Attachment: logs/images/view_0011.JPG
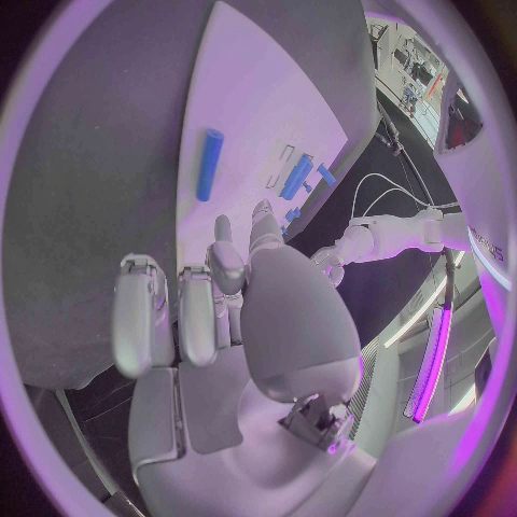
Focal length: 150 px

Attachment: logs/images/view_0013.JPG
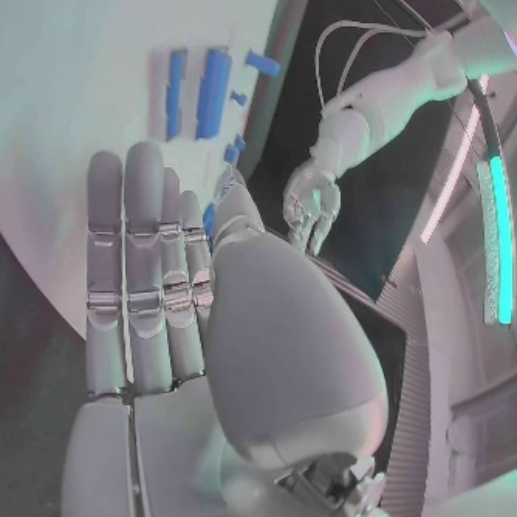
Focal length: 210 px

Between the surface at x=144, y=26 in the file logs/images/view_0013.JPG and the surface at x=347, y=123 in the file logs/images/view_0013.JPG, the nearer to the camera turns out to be the surface at x=144, y=26 in the file logs/images/view_0013.JPG.
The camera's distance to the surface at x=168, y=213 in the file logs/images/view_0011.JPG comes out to 4.9 inches.
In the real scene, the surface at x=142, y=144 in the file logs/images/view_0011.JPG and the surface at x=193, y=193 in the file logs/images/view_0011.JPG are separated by 2.3 inches, point to point.
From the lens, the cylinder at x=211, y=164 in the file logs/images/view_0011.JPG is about 3.8 inches away.
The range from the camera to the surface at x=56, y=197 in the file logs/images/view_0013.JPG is 2.7 inches.
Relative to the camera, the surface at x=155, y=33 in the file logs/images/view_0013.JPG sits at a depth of 3.2 inches.
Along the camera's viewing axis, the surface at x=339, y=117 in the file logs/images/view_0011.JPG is 7.1 inches out.
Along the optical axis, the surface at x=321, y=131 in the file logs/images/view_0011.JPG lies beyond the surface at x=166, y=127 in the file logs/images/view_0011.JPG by 4.3 inches.
